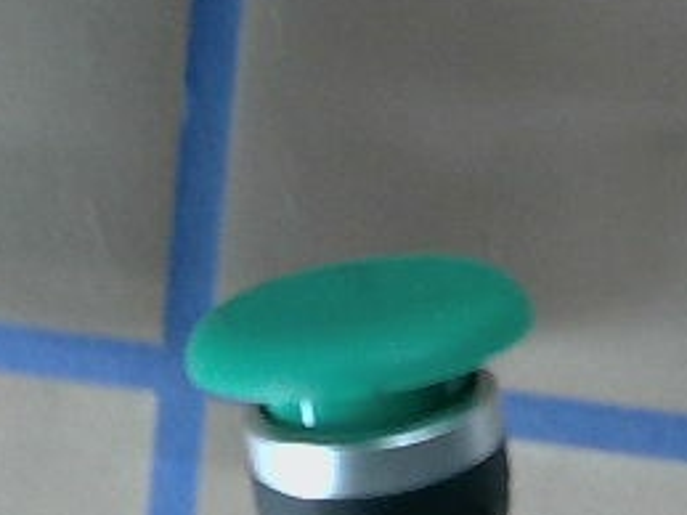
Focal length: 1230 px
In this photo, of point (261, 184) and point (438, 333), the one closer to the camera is point (438, 333).
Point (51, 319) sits 0.246 m from the camera.
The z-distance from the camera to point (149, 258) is 0.243 m.
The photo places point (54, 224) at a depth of 0.242 m.
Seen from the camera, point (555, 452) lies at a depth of 0.250 m.
